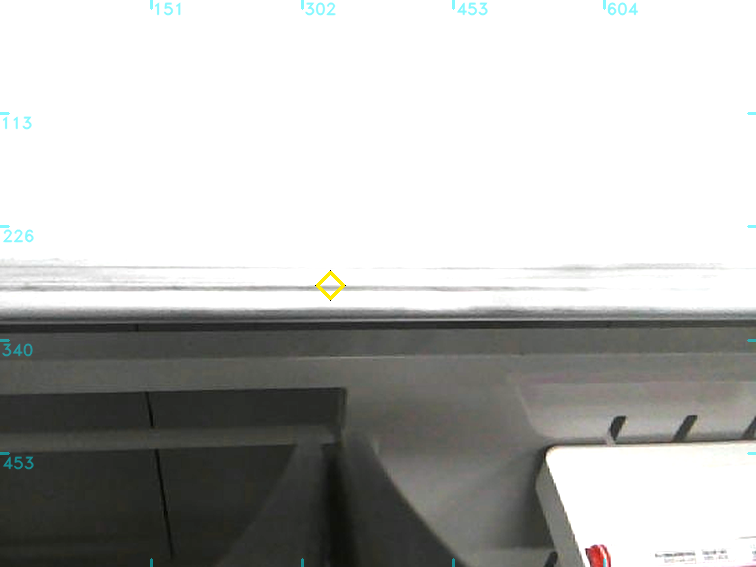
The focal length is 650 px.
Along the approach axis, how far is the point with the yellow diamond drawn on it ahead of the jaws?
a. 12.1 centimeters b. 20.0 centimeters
a

